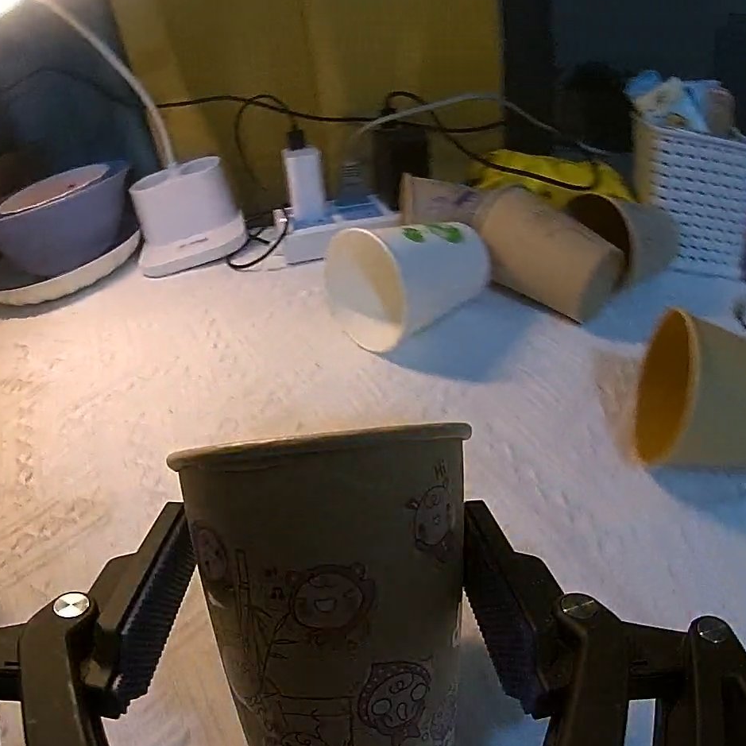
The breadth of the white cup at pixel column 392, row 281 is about 5.9 centimetres.
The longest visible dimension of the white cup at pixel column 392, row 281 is 9.7 centimetres.
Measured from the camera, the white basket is 26.1 centimetres away.
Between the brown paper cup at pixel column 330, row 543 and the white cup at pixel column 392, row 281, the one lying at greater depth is the white cup.
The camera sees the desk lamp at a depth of 41.7 centimetres.
